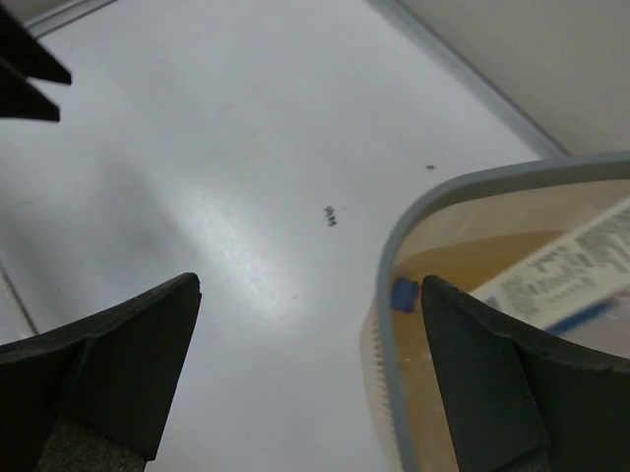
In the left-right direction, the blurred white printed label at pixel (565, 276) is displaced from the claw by 5.8 inches to the right.
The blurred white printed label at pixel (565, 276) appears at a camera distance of 8.8 inches.
